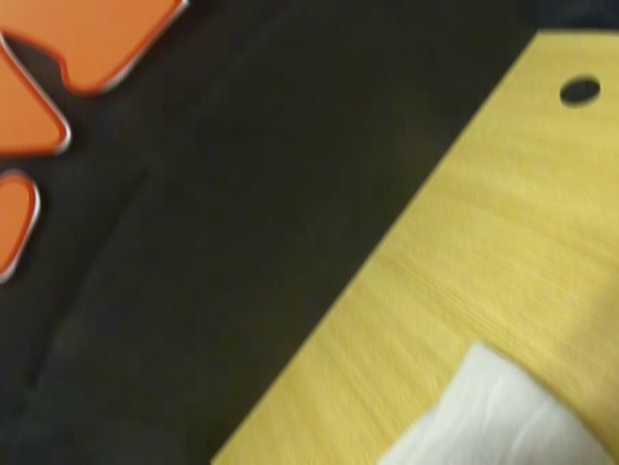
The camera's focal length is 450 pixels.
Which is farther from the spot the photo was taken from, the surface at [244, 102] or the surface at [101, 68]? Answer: The surface at [244, 102].
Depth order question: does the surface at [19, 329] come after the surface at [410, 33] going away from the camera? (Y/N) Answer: N
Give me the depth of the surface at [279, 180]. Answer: Its depth is about 436 mm.
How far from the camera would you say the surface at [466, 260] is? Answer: About 419 mm from the camera.
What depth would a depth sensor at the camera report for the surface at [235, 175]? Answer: Somewhere near 415 mm.
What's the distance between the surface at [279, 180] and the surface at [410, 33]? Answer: It comes to 236 mm.
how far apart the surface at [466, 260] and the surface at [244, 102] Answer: Around 271 mm, point to point.
